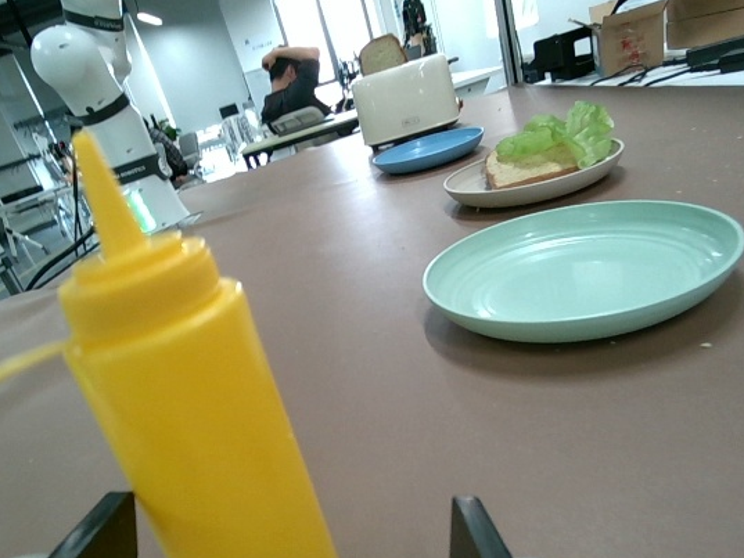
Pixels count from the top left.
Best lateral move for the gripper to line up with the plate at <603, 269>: right.
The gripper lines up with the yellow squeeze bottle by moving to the left.
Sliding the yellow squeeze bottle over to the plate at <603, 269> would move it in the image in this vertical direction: up.
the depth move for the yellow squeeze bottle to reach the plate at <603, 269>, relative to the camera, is farther
